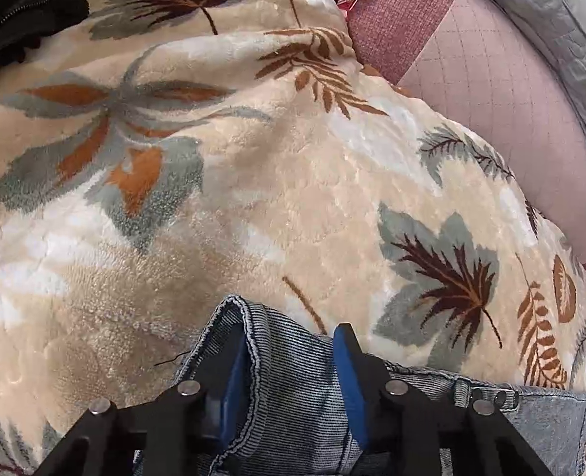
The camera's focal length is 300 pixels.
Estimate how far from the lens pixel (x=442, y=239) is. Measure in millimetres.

Its depth is about 212 millimetres.

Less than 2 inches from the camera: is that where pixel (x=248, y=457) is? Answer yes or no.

No

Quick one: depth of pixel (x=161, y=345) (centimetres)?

Roughly 10.0 centimetres.

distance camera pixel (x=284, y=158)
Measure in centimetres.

17.4 centimetres.

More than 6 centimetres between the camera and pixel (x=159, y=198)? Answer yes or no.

Yes

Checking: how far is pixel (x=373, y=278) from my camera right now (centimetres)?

Pixel (x=373, y=278) sits about 16.9 centimetres away.

